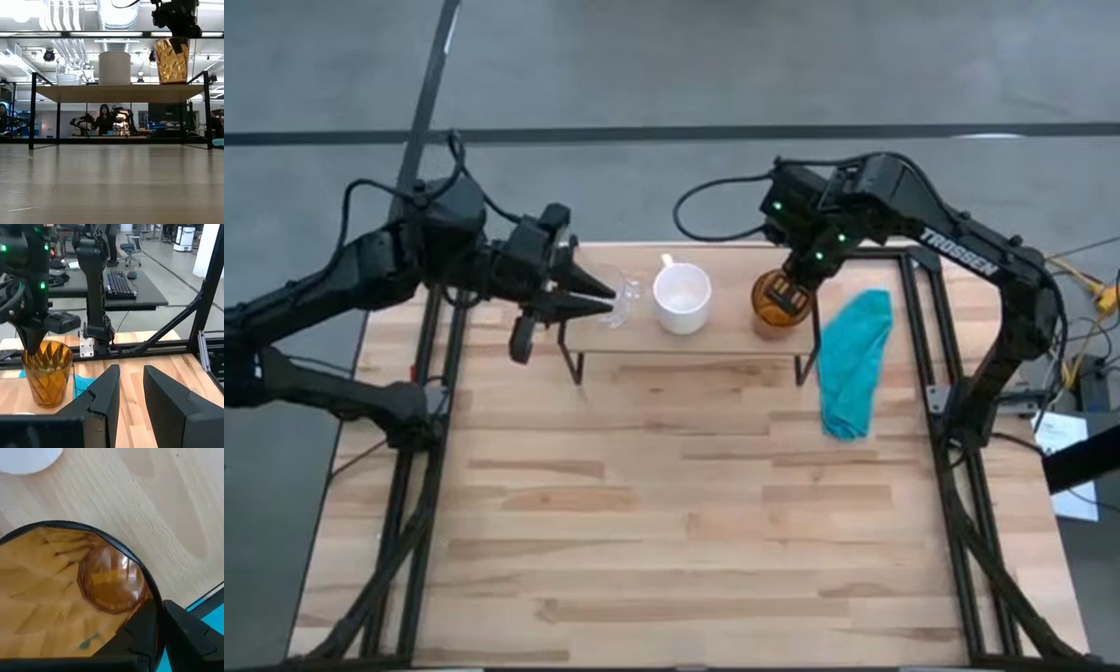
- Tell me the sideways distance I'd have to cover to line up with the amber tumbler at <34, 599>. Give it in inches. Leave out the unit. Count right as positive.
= -2.6
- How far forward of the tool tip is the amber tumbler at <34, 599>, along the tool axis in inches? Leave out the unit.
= 0.2
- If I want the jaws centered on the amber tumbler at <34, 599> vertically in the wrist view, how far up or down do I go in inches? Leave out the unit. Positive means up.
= +0.1
